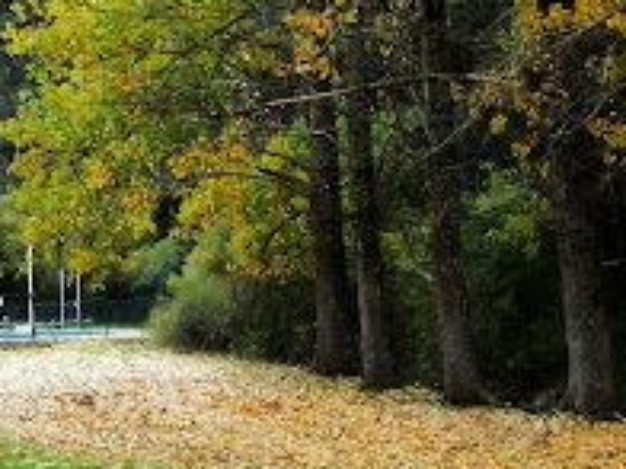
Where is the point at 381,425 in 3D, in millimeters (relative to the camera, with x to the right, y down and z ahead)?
(832, 2397, 14705)

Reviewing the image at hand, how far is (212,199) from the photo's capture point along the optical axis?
17.5 m

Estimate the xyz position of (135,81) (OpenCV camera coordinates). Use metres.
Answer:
(-2.27, -1.95, 14.76)

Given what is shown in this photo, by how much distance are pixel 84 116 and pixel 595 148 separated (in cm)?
721

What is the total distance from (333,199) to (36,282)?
3118cm

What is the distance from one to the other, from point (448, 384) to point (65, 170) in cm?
651

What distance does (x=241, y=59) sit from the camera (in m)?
17.2

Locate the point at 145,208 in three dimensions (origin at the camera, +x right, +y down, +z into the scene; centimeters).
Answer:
(-233, -35, 1601)

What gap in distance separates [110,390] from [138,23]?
5853mm

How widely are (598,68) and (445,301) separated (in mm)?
6248

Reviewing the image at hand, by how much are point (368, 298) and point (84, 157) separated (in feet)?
18.7

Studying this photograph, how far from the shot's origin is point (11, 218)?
44.5 meters

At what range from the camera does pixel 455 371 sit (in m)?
17.7

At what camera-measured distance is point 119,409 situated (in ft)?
48.8

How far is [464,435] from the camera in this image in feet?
46.3

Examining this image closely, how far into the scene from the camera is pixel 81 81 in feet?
51.1

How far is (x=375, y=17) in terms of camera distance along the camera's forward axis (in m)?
14.8

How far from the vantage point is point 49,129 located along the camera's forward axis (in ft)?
54.1
